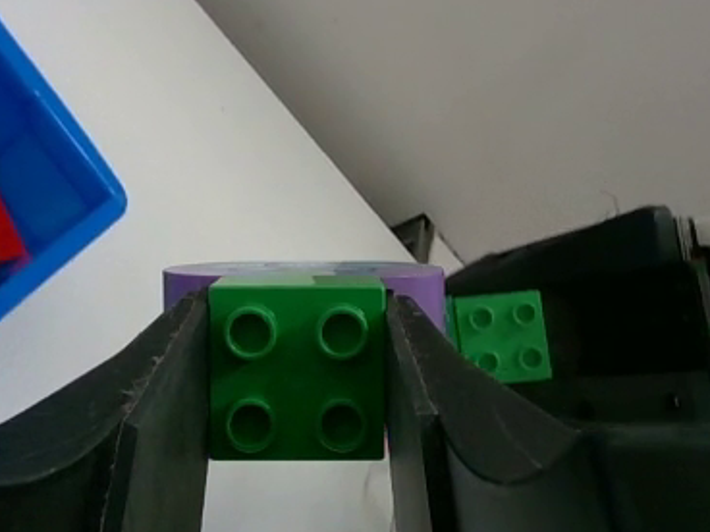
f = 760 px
<question>Of point <58, 357> and point <218, 187>, which one is farther from the camera?</question>
<answer>Point <218, 187>.</answer>
<question>I want the one farther from the camera, point <456, 519> or point <109, 278>.</question>
<answer>Point <109, 278>.</answer>
<question>Does point <496, 432> or point <442, 216> sit farther from the camera?</question>
<answer>Point <442, 216>.</answer>
<question>Estimate the camera's range to point <637, 186>.</question>
<answer>77.6 centimetres.</answer>
<question>In the actual world, point <456, 519> is how far from point <109, 278>?</question>
<answer>42.5 centimetres.</answer>
